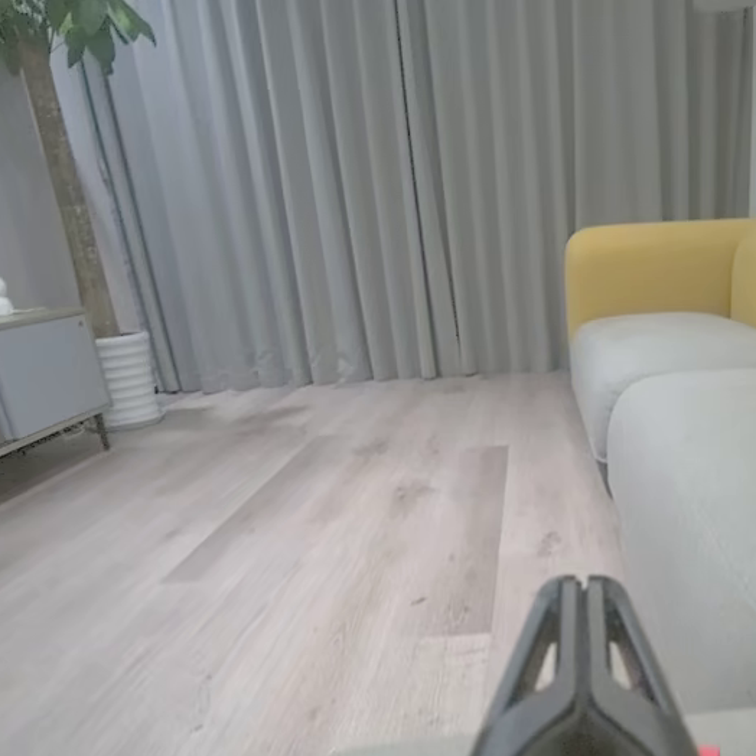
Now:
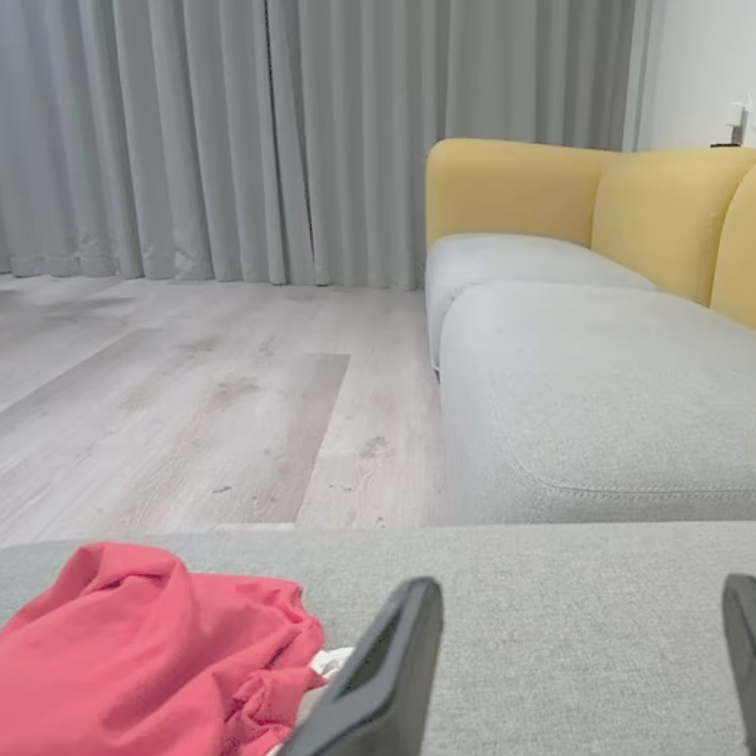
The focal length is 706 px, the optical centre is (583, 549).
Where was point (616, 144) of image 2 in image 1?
[744, 208]
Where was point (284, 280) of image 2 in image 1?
[435, 374]
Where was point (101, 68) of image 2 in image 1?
[270, 203]
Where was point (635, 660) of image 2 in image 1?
out of view
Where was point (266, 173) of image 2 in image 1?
[414, 278]
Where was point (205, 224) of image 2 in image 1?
[363, 329]
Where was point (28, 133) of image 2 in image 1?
[211, 267]
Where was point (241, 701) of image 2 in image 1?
out of view
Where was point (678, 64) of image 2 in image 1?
out of view
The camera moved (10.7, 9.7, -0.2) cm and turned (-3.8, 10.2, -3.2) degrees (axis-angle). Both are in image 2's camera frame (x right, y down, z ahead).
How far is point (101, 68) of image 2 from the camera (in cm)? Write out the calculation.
Match in image 1: (270, 203)
Lens distortion: too large to triangulate
Depth by eye ≈ 279.4 cm
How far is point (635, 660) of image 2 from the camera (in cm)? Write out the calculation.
Match in image 1: out of view, so can't triangulate
Depth by eye ≈ 30.8 cm
